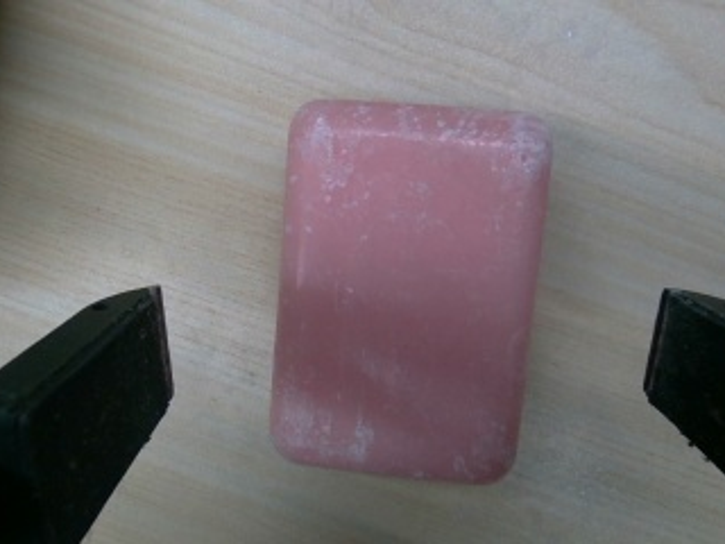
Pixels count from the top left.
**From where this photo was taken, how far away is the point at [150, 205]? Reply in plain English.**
The point at [150, 205] lies at roughly 13.1 cm from the camera.

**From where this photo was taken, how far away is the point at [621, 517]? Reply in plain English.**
The point at [621, 517] lies at roughly 12.7 cm from the camera.

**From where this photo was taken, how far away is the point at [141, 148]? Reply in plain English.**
The point at [141, 148] lies at roughly 13.0 cm from the camera.

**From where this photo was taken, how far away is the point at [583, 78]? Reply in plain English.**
The point at [583, 78] lies at roughly 11.8 cm from the camera.

